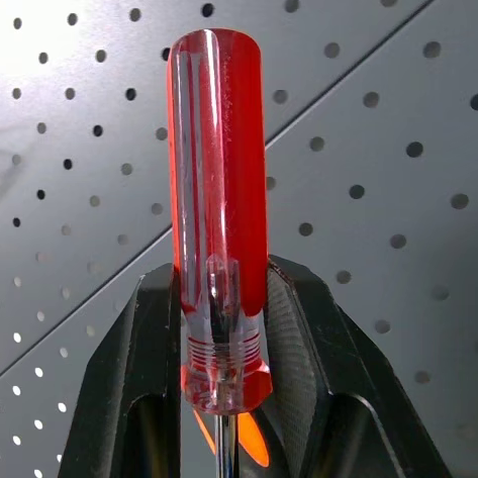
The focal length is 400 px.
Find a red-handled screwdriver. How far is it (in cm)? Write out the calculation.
Pixel: (217, 214)
Endpoints: (175, 255), (267, 251)
Size in pixels = sqrt((267 - 175)^2 + (255 - 251)^2) = 92 px
True size ≈ 2.1 cm
Depth = focal length * true size / size in pixels = 400 * 2.1 / 92 = 9.1 cm
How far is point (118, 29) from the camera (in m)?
0.188
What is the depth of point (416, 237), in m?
0.158
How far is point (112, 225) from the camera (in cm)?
21.1
